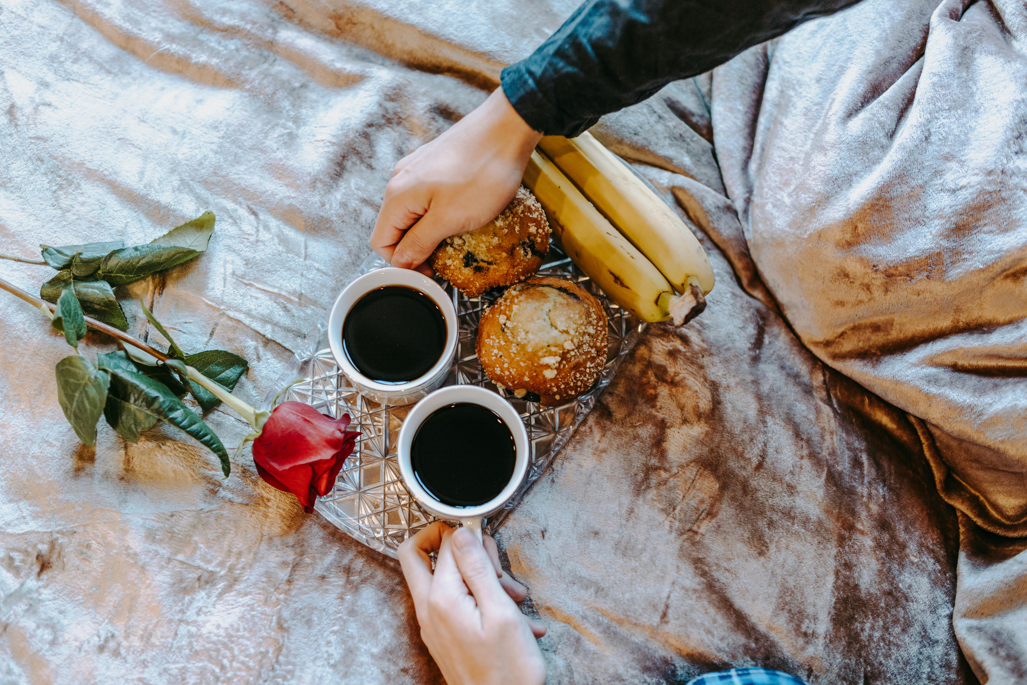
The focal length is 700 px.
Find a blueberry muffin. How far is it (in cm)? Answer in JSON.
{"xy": [543, 340], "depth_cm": 46.8}
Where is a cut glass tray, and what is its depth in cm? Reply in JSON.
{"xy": [380, 424], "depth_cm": 51.7}
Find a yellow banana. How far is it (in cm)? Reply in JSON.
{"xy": [634, 212], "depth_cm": 49.3}
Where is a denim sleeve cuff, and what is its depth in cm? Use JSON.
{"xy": [538, 104], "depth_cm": 44.0}
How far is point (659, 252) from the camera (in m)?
0.488
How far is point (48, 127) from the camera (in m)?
0.577
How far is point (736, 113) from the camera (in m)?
0.612
